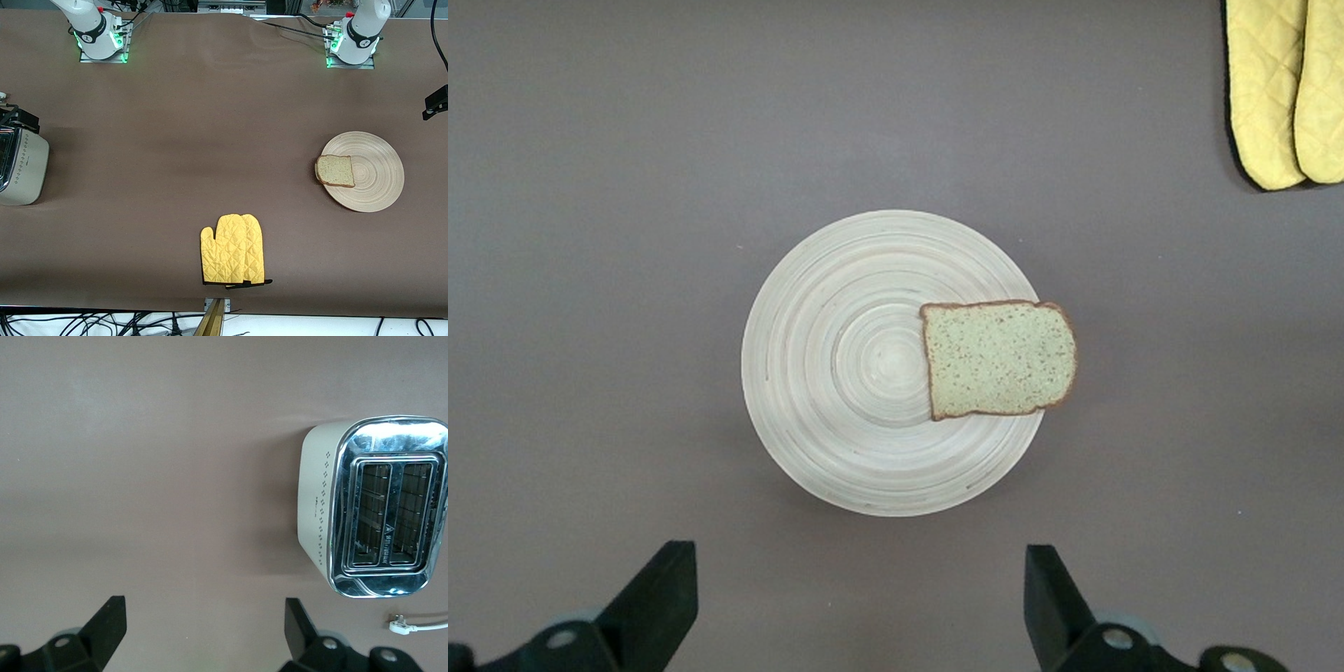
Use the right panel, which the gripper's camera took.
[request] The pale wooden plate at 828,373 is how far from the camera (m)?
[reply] Roughly 0.560 metres
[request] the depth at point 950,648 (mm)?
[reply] Roughly 604 millimetres
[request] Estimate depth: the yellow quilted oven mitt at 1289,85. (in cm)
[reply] Roughly 54.1 centimetres
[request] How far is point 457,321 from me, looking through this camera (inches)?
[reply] Roughly 21.7 inches
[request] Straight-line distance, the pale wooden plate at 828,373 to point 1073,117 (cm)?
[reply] Roughly 35.3 centimetres
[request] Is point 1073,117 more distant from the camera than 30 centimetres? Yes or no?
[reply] Yes
